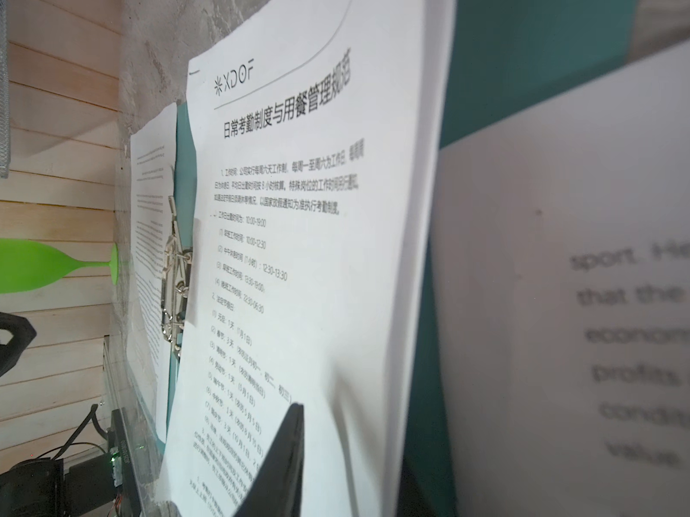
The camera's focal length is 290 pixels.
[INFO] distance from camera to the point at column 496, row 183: 7.0 cm
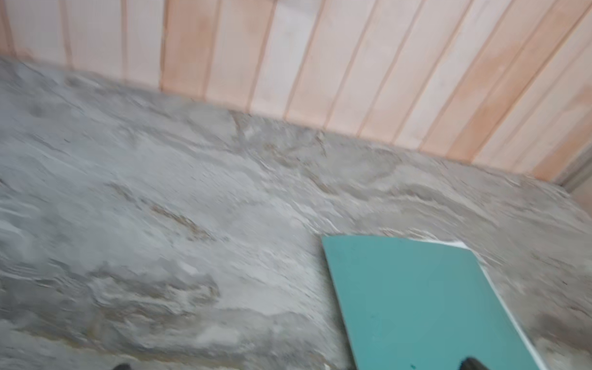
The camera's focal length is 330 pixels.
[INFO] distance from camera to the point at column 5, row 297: 23.4 cm
